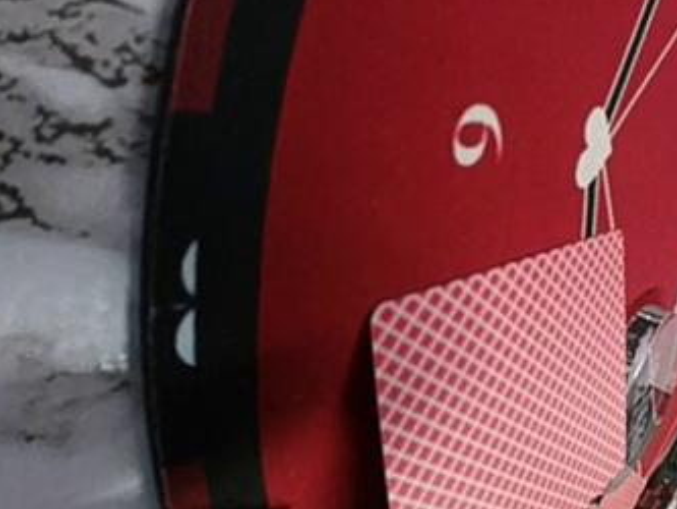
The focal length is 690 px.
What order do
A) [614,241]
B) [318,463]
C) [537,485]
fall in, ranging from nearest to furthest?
1. [318,463]
2. [537,485]
3. [614,241]

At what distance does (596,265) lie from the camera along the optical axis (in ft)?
0.475

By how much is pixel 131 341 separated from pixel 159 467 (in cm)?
1.7

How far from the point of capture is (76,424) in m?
0.069

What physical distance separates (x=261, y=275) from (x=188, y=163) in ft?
0.057

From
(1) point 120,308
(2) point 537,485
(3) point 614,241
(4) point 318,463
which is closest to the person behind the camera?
(1) point 120,308

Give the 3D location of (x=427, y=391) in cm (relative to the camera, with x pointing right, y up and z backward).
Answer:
(1.4, -2.1, -10.5)

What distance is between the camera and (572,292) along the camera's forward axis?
137mm

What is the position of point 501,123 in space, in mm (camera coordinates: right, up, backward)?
(25, 20, -103)

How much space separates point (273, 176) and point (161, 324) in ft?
0.066

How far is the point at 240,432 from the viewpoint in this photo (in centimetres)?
8.4

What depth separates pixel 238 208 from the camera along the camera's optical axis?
7.3cm

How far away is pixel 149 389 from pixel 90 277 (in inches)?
0.59

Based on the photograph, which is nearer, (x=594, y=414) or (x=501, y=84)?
(x=501, y=84)

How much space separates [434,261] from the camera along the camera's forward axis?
103mm

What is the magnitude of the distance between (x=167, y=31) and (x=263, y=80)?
0.039ft

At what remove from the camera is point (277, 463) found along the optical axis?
0.298 ft

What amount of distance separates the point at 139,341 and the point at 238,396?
1.6cm

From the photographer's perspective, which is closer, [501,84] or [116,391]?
[116,391]

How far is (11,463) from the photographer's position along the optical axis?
65 mm

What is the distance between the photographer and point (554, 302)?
0.432 ft

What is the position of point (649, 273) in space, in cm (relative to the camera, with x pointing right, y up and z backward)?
(8.8, -0.6, -18.1)

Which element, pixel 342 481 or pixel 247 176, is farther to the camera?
pixel 342 481
